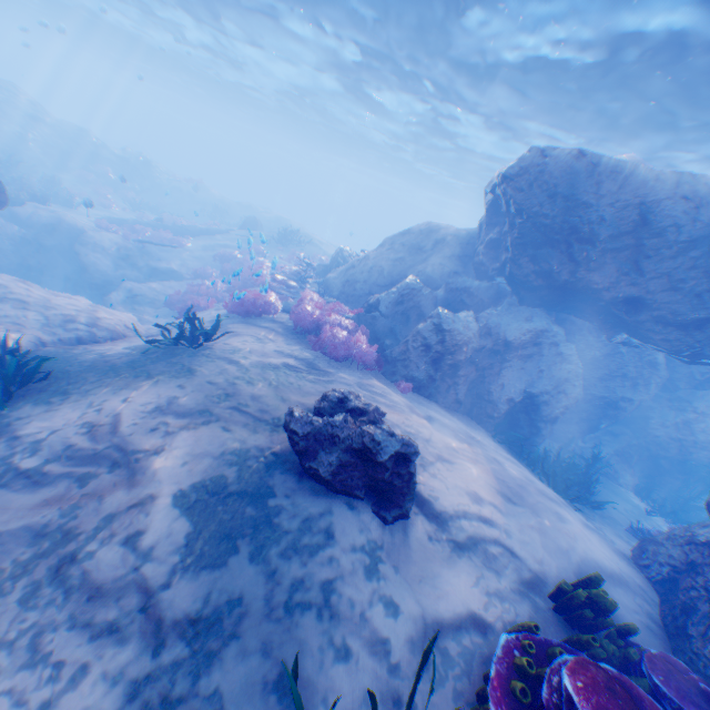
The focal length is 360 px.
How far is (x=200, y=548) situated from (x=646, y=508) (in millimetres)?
14902

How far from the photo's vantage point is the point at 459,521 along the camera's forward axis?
5.25 metres

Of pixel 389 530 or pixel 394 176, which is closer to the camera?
pixel 389 530

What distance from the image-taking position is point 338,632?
3719 mm

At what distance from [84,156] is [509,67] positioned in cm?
3235

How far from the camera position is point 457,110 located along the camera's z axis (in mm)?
20188

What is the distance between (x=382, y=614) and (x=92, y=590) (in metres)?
2.99

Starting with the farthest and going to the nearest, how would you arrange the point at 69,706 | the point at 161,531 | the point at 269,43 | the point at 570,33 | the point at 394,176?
the point at 394,176 → the point at 269,43 → the point at 570,33 → the point at 161,531 → the point at 69,706

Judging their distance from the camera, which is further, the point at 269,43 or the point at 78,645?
the point at 269,43

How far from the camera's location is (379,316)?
1102 cm

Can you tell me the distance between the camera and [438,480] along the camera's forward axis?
5746mm

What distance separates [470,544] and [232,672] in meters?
3.27

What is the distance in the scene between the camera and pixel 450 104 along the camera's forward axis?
64.9 feet

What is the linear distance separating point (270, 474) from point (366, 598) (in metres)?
1.85

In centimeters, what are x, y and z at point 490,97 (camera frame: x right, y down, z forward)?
(656, -1245, 1714)

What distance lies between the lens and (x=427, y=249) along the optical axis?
1336 cm

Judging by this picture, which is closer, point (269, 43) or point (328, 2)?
point (328, 2)

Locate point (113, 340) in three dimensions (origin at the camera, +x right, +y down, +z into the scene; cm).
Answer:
(-606, -38, 891)

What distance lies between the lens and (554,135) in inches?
737

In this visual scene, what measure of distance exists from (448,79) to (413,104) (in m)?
5.47

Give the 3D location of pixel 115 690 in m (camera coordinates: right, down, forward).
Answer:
(-2.05, 2.88, 3.05)

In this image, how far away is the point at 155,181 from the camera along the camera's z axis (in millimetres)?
33750

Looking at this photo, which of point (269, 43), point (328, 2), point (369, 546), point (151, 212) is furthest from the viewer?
point (151, 212)
